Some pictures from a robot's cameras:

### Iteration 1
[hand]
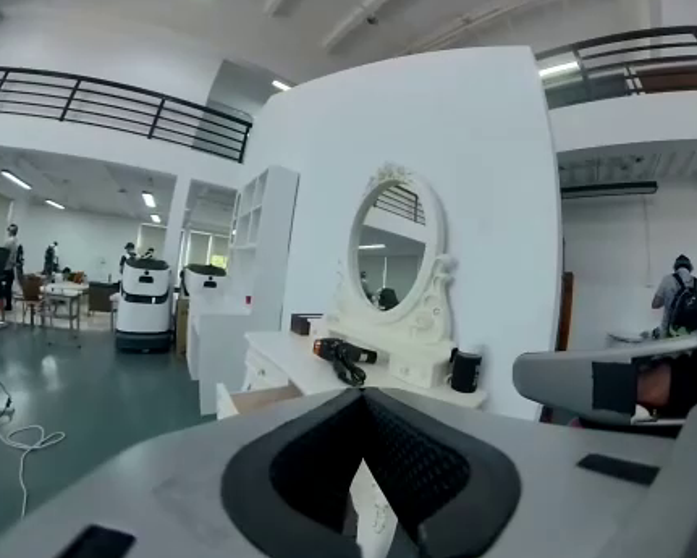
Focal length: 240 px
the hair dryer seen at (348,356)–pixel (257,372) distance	41.1cm.
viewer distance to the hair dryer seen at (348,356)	83.1cm.
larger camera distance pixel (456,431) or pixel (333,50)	Pixel (333,50).

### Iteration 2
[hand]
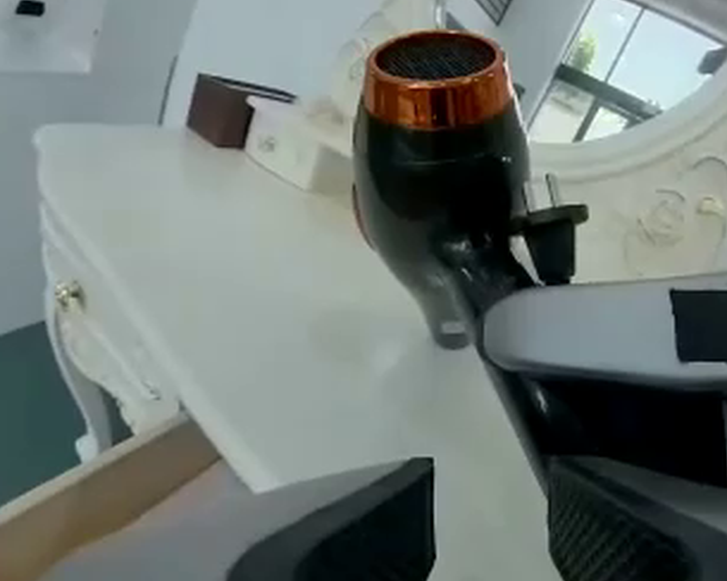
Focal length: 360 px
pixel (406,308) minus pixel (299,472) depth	16.2cm.
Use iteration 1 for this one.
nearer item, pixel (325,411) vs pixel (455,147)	Pixel (325,411).
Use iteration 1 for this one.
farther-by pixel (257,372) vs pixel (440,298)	15.5cm.
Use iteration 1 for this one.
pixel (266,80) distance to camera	397.6cm.
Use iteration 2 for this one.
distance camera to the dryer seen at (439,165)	12.2cm.
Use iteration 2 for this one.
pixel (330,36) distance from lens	61.6cm.
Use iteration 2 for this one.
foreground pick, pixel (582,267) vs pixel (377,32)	Pixel (582,267).
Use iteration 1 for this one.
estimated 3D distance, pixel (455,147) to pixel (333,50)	538.7cm.
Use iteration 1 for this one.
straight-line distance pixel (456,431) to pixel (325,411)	4.9cm.
